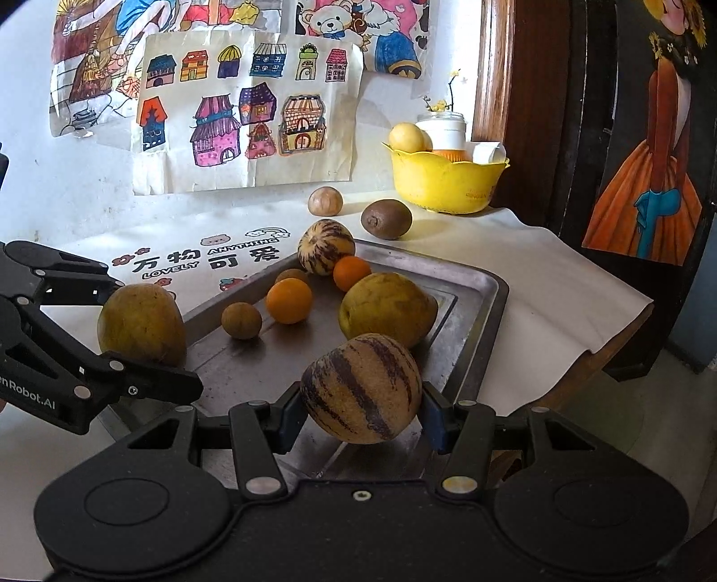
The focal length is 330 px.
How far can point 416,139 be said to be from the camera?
0.440m

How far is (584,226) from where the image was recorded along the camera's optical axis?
0.680 m

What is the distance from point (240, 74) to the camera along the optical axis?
1.246ft

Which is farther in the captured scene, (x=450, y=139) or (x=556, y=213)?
(x=556, y=213)

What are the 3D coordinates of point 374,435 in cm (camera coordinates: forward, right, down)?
(11.6, 0.5, 4.6)

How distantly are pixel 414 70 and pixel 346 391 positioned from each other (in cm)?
61.8

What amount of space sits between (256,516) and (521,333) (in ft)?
0.802

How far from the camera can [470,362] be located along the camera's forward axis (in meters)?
0.193

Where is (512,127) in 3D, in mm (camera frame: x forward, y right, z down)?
(503, 276, -332)

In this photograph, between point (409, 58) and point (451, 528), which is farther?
point (409, 58)

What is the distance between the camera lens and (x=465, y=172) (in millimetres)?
434

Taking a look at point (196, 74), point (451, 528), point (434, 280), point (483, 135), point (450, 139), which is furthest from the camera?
point (483, 135)

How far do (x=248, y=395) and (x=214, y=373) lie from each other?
0.032 metres

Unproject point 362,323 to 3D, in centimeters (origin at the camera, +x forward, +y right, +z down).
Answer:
(19.4, 0.0, 0.8)

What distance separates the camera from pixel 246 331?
0.718ft

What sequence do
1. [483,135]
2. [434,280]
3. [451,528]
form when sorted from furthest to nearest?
[483,135], [434,280], [451,528]

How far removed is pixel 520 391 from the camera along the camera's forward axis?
0.196 metres

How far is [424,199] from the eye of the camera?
490 millimetres

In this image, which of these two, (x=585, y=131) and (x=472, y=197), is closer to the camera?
(x=472, y=197)

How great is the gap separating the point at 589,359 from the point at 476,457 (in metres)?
0.232

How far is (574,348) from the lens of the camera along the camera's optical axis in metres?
0.223

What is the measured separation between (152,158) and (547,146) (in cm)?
73.3

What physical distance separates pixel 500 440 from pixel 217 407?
15.3cm
